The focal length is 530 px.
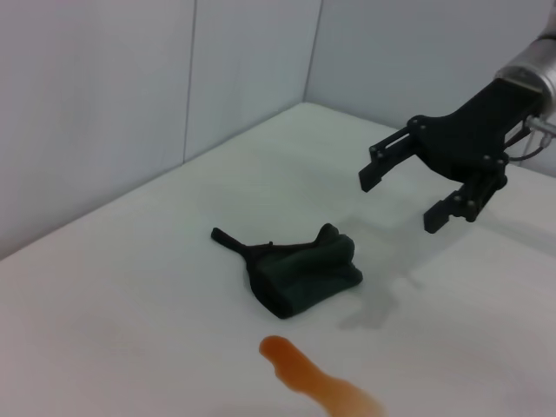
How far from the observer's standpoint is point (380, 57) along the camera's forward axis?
905mm

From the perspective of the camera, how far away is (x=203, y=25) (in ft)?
2.023

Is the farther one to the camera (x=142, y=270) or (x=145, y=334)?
(x=142, y=270)

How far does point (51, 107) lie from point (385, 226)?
0.387 meters

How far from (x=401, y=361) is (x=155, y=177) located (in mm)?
363

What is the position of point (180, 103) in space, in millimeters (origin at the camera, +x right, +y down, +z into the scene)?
(-110, -129, 636)

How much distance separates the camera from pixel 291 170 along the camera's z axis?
72.9cm

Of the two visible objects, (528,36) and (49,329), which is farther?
(528,36)

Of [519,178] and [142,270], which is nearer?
[142,270]

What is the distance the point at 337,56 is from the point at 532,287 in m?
0.534

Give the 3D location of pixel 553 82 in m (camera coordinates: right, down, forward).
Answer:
(0.231, -0.105, 0.439)

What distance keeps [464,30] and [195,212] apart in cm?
53.1

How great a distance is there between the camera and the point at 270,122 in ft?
2.858

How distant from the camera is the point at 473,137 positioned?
1.415 feet

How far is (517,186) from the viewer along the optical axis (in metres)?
0.809

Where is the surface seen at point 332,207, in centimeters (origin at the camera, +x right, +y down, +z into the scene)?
(7.5, -0.5, 65.8)

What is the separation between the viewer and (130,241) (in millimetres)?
530

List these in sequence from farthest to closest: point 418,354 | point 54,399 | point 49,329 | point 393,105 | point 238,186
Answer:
point 393,105 > point 238,186 > point 418,354 > point 49,329 > point 54,399

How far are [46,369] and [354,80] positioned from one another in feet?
2.381

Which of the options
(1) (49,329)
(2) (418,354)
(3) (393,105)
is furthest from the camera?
(3) (393,105)

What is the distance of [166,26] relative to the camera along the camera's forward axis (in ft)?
1.832

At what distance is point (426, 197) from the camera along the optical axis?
0.725 m

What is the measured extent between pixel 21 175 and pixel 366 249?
0.354 metres
